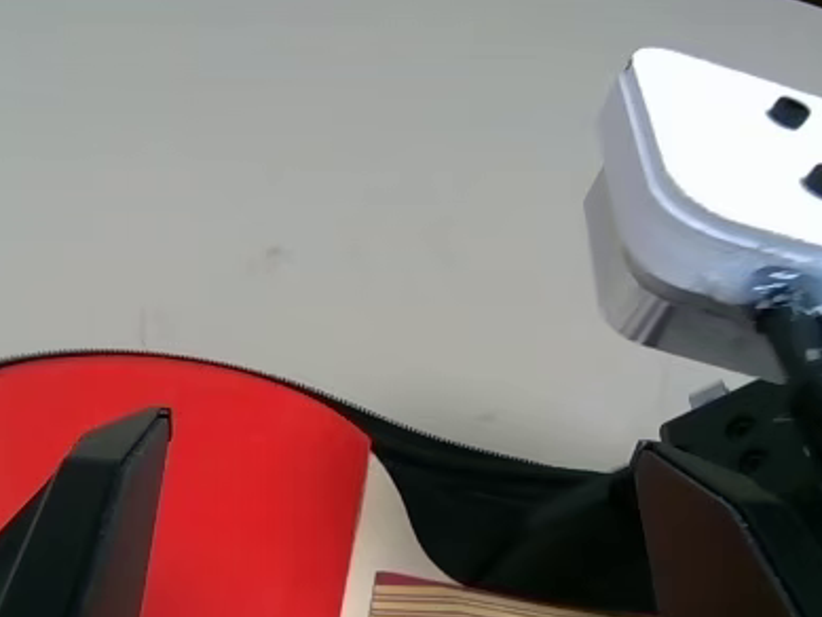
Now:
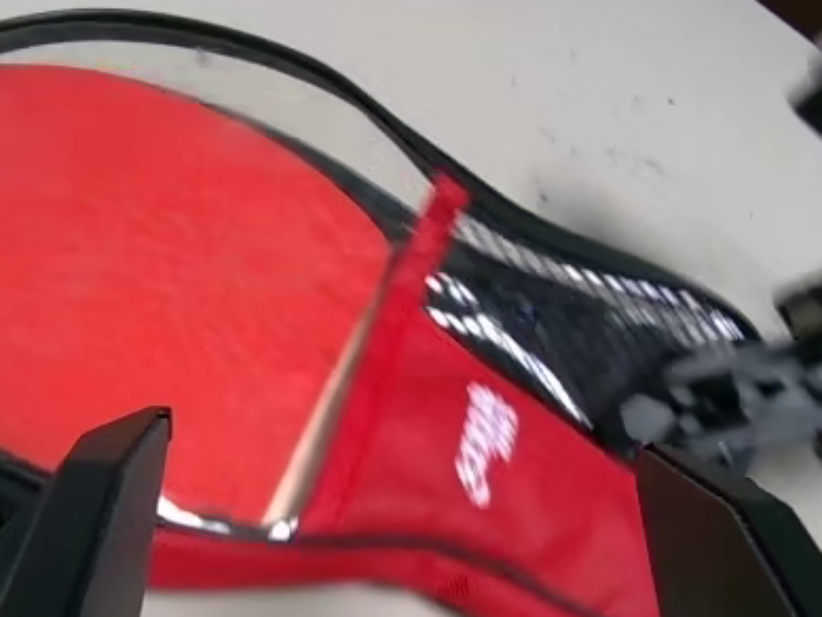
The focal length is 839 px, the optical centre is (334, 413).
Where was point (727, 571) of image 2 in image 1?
on the gripper
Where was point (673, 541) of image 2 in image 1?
on the gripper
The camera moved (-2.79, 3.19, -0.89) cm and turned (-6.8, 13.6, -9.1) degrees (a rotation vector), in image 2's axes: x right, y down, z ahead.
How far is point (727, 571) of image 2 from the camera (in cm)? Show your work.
Same point in image 1: it moves with the camera, so can't triangulate
Depth ≈ 9.9 cm
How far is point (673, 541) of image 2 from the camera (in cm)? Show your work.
Same point in image 1: it moves with the camera, so can't triangulate
Depth ≈ 11.5 cm
